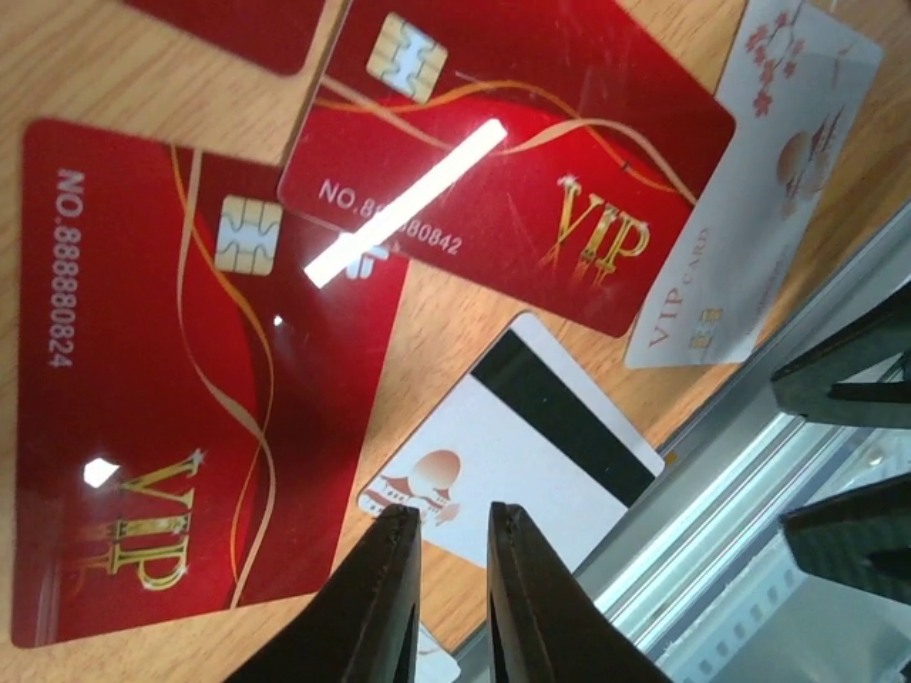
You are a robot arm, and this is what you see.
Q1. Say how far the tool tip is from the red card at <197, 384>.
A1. Distance is 4.9 centimetres.

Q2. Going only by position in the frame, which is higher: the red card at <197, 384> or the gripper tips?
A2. The red card at <197, 384> is higher in the frame.

